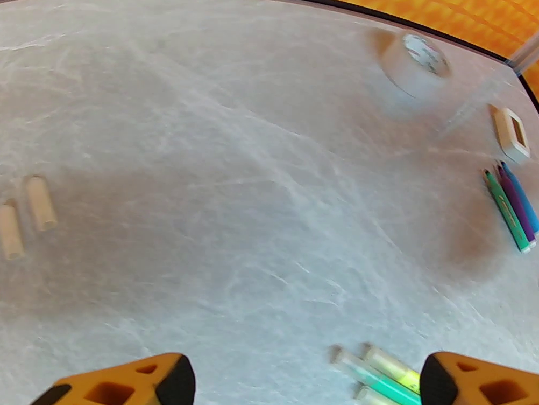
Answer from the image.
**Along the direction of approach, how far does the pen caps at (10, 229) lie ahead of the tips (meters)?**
0.102 meters

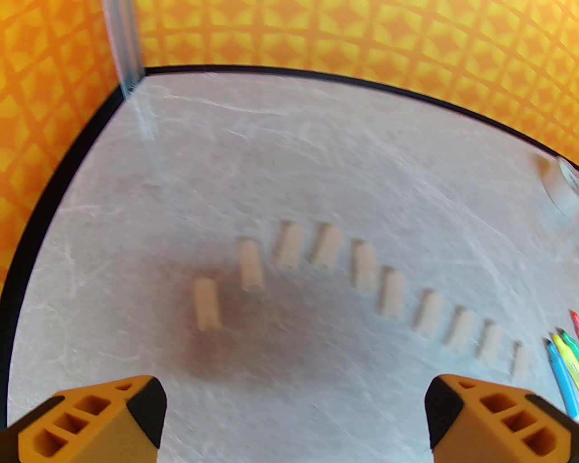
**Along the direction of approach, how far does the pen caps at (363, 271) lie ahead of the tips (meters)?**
0.137 meters

